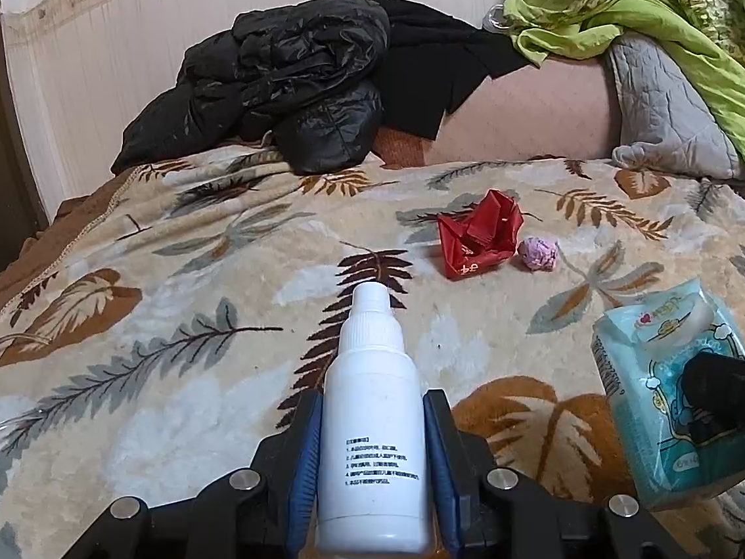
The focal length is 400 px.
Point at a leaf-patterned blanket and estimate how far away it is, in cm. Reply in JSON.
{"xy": [188, 300], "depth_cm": 30.7}
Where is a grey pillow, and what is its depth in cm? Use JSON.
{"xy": [670, 131], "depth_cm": 49.3}
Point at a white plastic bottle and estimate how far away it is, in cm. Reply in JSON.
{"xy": [374, 514], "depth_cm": 8.0}
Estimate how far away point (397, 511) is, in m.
0.08
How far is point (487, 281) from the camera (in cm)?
31.2
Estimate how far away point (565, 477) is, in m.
0.16
